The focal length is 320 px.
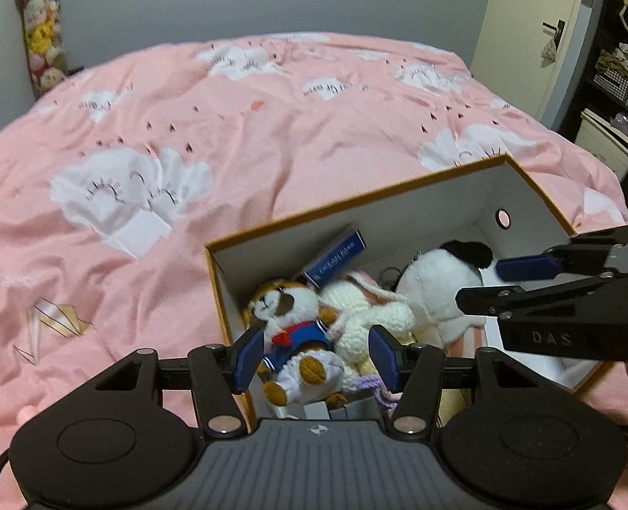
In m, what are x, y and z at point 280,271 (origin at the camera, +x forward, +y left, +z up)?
(0.283, 0.030, -0.015)

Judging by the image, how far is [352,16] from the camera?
66.86 inches

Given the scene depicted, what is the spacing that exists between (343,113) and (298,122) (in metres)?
0.074

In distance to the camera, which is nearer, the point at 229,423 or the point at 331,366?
the point at 229,423

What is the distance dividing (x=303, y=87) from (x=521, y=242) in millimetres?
582

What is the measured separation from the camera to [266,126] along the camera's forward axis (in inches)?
16.09

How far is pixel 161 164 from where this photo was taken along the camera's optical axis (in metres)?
0.395

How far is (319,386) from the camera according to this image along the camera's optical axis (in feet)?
0.672

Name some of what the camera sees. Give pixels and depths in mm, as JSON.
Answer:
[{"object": "pink cloud-print duvet", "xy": [232, 145], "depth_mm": 412}, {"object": "door", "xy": [528, 39], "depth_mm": 1458}, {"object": "orange-rimmed white box", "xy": [359, 206], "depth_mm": 253}, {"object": "blue tag", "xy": [336, 263], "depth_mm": 285}, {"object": "cream crochet bunny", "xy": [372, 314], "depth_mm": 234}, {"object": "brown-and-white dog plush", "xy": [293, 318], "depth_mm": 246}]

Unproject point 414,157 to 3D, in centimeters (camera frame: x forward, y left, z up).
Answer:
(43.6, -14.8, 14.5)

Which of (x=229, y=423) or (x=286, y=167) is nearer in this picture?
(x=229, y=423)

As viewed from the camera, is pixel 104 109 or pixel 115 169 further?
pixel 104 109

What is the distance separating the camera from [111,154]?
0.369 meters

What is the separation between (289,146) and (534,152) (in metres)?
0.410

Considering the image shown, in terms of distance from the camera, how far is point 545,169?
396 mm

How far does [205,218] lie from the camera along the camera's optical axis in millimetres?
324

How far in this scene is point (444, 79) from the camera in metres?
0.760

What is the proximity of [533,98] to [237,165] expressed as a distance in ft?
7.492
